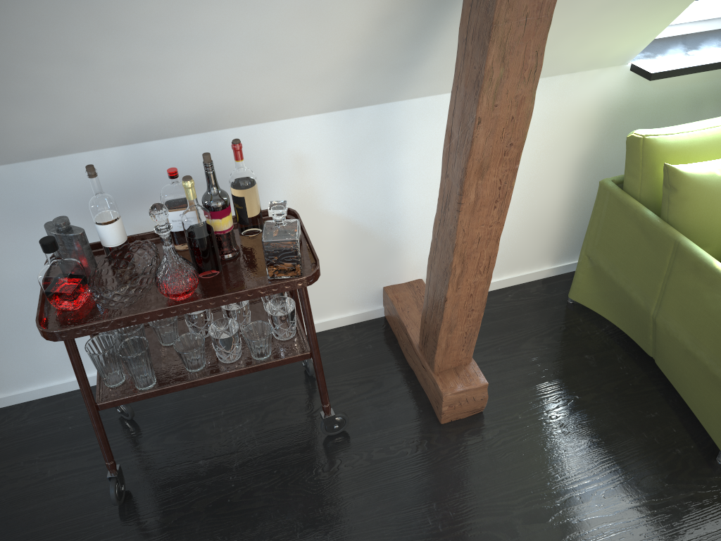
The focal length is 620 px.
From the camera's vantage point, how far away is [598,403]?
2.26 metres

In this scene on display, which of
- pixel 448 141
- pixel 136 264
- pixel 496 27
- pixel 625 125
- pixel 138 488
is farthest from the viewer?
pixel 625 125

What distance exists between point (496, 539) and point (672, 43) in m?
1.99

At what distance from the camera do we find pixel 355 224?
2.37m

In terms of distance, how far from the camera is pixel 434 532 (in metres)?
1.89

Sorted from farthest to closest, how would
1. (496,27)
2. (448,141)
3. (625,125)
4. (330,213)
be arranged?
1. (625,125)
2. (330,213)
3. (448,141)
4. (496,27)

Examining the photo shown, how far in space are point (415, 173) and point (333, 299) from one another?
0.62 m

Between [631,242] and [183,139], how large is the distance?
1.59 m

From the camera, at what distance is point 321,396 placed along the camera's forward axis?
2060 mm

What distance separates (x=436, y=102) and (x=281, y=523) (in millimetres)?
1480

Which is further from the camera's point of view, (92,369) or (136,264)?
(92,369)

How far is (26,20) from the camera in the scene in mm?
1298

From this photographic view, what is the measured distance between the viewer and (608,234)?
236 centimetres

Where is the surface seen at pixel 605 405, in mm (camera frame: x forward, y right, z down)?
(2256, 884, 487)

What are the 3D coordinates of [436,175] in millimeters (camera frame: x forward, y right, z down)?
(2352, 285, -357)

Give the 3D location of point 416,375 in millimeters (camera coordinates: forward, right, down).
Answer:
(2387, 214, 400)

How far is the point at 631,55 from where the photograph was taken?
2.25m

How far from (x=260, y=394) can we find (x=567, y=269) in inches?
58.7

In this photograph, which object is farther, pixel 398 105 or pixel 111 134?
pixel 398 105

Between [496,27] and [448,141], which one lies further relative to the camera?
[448,141]

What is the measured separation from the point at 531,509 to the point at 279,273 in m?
1.07

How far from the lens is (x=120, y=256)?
1769 millimetres

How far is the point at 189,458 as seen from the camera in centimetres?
214
